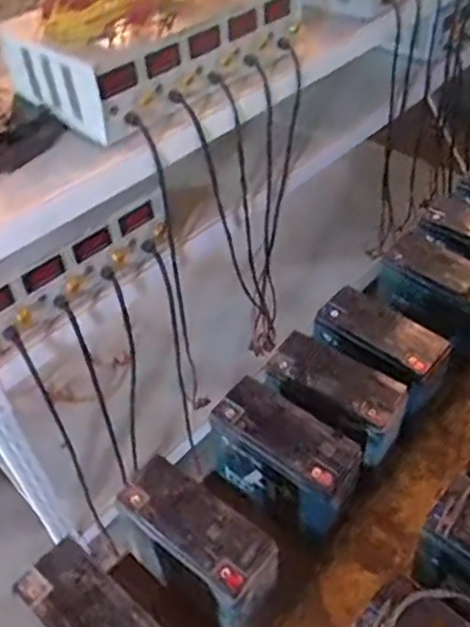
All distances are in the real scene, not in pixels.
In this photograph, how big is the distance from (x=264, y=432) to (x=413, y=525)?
27.2 centimetres

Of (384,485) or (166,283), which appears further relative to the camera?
(166,283)

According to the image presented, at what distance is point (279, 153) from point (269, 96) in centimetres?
12.9

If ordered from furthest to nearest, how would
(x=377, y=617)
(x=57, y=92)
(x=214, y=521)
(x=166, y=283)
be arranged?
(x=166, y=283) → (x=57, y=92) → (x=214, y=521) → (x=377, y=617)

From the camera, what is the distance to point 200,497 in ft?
2.237

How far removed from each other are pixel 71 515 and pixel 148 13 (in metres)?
1.036

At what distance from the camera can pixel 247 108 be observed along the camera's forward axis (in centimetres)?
115.2

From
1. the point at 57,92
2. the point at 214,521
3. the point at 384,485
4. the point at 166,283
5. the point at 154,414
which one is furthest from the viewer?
the point at 154,414

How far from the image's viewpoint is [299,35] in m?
1.250

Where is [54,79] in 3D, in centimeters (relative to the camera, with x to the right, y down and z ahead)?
(-30.1, -39.0, 102.8)

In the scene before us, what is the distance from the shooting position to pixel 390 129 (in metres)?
1.659

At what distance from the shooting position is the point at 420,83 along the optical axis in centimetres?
162.6

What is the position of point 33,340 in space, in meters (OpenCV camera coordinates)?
(-0.340, 0.045, 1.053)

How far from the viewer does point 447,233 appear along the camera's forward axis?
968 millimetres

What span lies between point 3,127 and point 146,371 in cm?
61.0

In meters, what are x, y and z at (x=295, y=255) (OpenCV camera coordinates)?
(0.177, -0.171, 1.794)

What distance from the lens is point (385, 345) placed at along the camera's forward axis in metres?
0.818

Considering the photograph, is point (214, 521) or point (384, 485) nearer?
point (214, 521)

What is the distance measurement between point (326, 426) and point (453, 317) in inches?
12.32

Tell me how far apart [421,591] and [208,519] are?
22.4 centimetres

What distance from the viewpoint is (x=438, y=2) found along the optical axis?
1.453 meters

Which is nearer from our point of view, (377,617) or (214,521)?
(377,617)

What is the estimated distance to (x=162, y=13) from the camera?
994mm
